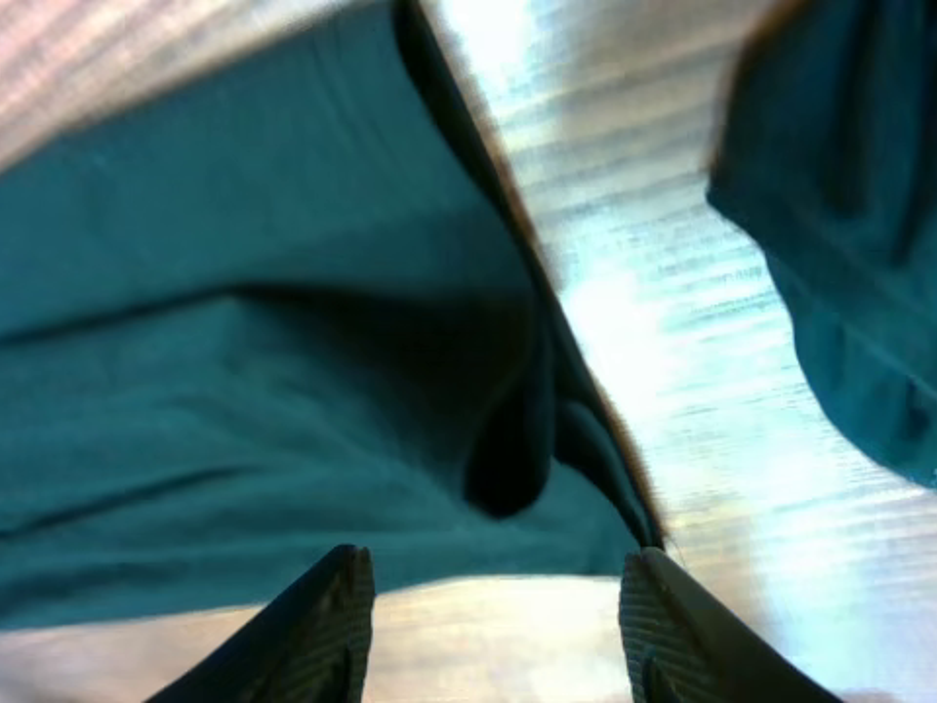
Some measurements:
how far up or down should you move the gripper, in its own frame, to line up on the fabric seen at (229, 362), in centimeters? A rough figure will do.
down: 2
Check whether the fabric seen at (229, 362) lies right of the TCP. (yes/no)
no
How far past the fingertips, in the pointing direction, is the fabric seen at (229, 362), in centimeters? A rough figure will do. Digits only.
12
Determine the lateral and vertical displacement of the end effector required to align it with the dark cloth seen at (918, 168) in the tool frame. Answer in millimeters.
right: 83, up: 52
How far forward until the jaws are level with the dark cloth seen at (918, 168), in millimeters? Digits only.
56
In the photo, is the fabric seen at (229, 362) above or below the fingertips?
above
